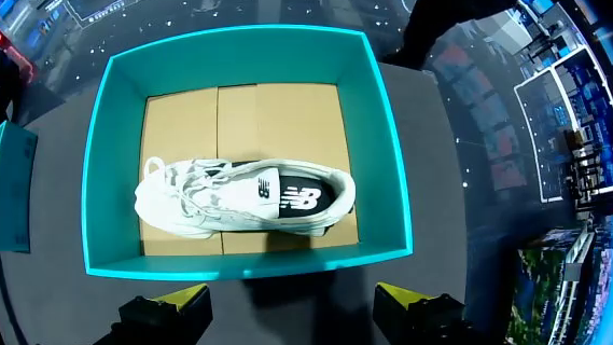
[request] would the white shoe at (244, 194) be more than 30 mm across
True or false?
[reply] true
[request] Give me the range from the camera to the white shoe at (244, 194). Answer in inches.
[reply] about 9.5 in
